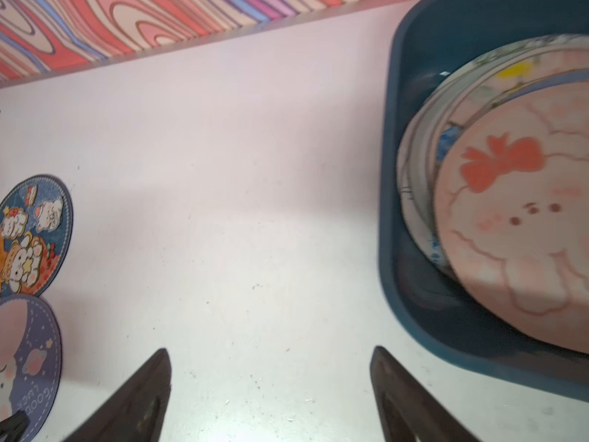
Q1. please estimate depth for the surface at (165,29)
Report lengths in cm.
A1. approx. 35 centimeters

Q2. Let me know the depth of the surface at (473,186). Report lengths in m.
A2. approx. 0.20 meters

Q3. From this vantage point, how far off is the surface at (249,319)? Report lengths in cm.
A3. approx. 24 centimeters

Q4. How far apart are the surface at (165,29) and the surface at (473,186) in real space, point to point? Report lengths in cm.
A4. approx. 43 centimeters

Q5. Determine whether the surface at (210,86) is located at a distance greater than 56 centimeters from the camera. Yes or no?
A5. no

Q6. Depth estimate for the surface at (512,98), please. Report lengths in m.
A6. approx. 0.21 meters

